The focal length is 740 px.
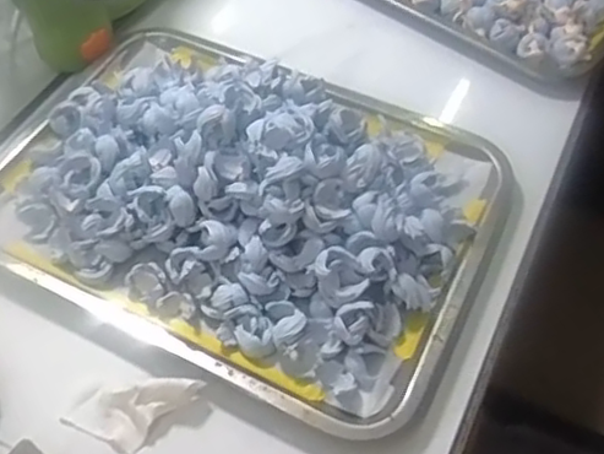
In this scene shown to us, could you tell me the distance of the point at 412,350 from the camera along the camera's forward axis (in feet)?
1.59

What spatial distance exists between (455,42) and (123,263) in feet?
1.15

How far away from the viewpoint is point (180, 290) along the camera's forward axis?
1.614ft

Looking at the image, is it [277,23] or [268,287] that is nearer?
[268,287]

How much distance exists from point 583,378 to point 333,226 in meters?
1.33

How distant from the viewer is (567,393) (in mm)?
1631

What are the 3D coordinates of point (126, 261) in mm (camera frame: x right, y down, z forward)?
(-121, 23, 508)

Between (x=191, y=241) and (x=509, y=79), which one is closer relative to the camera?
(x=191, y=241)

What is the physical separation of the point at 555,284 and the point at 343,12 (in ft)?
3.60

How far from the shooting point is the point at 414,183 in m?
0.53

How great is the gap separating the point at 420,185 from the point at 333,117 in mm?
81

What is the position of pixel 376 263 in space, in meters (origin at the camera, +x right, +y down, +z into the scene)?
(0.048, 0.023, 0.477)

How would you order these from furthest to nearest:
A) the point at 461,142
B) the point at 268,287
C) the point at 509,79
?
the point at 509,79 → the point at 461,142 → the point at 268,287

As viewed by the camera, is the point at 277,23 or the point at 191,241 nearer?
the point at 191,241

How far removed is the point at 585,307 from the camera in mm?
1596

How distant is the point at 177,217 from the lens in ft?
1.63

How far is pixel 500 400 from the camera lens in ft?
3.95

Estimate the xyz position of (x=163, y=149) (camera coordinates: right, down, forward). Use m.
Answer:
(-0.098, -0.056, 0.520)

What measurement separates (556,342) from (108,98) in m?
1.33

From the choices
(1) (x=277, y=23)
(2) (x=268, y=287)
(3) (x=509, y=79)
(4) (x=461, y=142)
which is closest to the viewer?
(2) (x=268, y=287)

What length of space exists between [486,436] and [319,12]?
2.558ft

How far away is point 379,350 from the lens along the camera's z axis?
0.47 meters

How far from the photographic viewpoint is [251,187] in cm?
48.1
